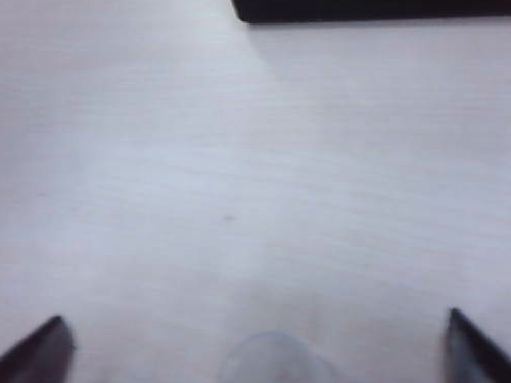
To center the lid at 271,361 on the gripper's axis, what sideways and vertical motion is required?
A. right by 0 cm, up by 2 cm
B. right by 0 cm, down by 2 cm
B
